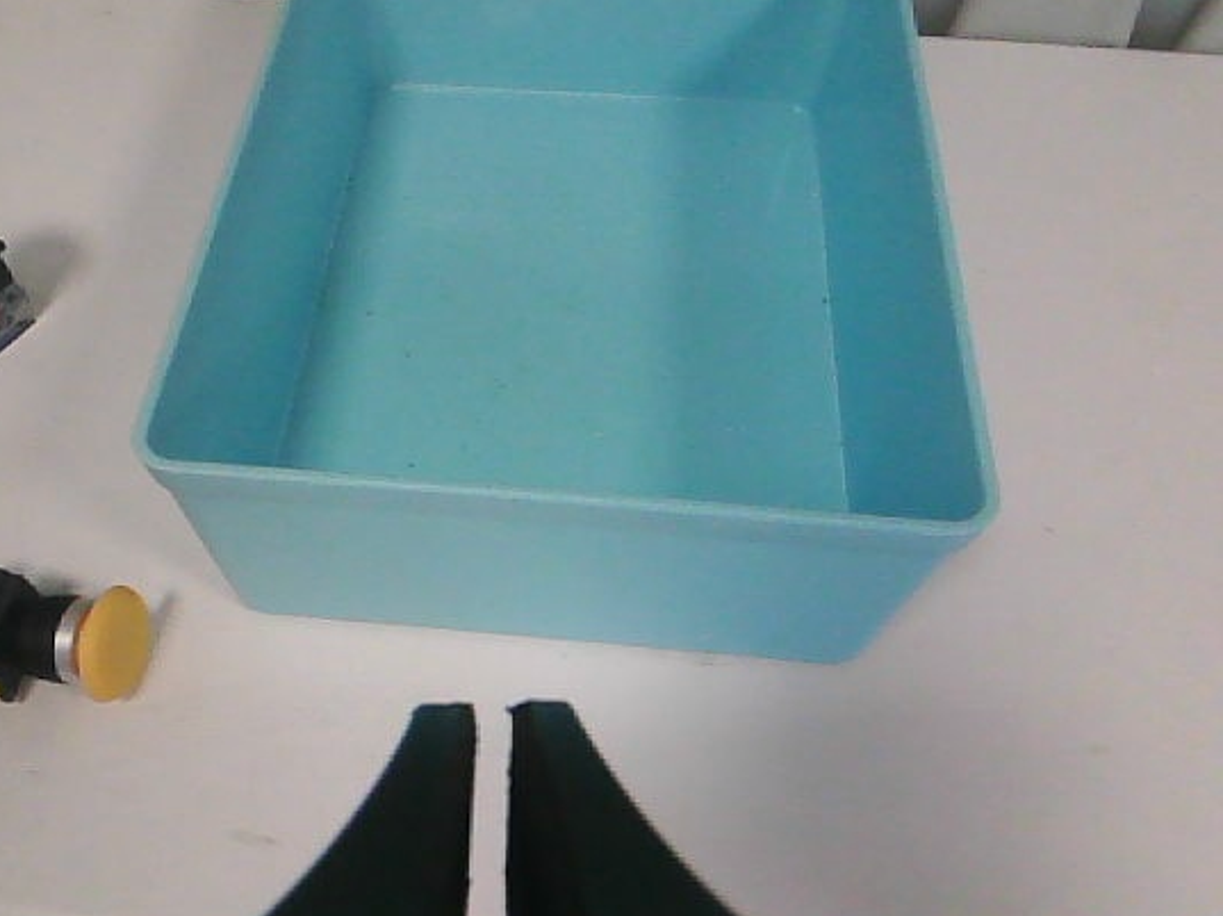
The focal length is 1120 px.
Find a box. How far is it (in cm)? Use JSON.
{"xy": [572, 340], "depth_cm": 46.7}
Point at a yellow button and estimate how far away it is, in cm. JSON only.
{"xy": [112, 643], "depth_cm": 37.0}
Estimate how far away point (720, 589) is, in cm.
34.4
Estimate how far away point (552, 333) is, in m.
0.47
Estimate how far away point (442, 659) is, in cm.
39.4
